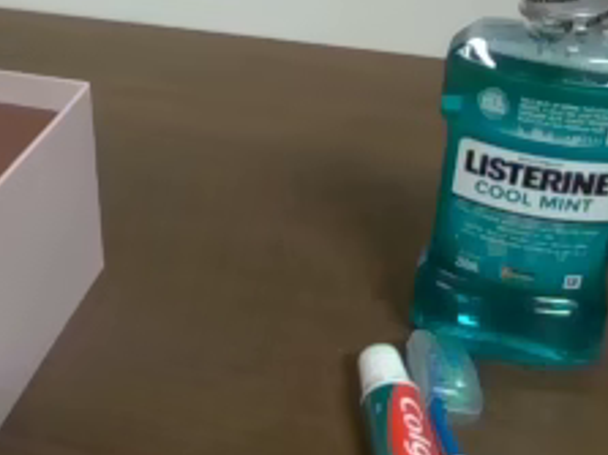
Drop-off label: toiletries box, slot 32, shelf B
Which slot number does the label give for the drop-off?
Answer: Slot 32
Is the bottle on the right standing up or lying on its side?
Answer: Standing upright
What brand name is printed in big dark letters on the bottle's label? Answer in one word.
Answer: Listerine
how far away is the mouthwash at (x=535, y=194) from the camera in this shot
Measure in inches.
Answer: 12.6 inches
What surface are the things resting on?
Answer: They are resting on a plain brown surface that looks like a tabletop.
